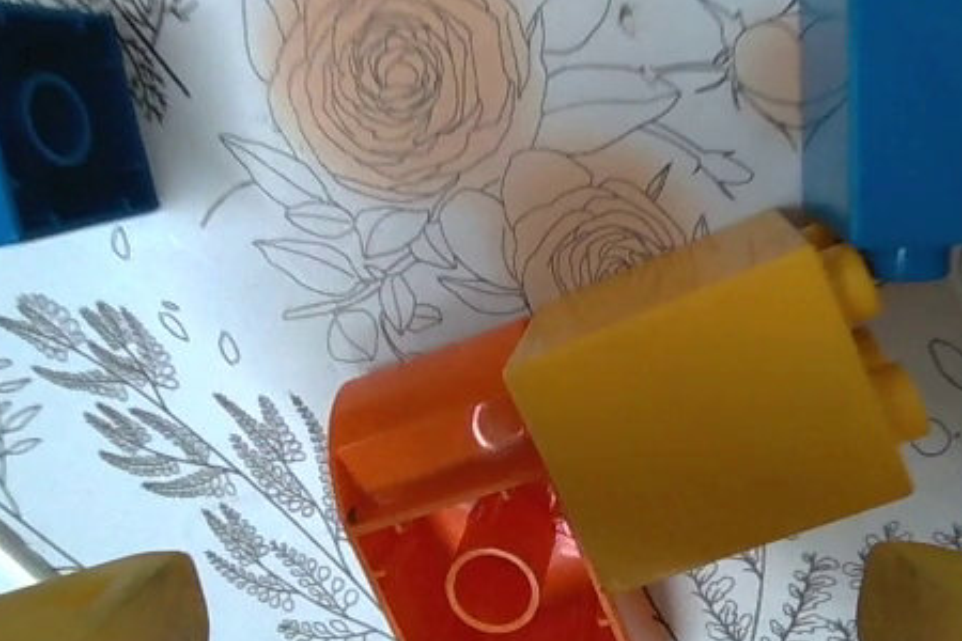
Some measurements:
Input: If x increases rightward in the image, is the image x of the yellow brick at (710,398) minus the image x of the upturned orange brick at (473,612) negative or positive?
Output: positive
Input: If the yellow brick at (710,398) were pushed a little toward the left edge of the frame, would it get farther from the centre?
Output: no
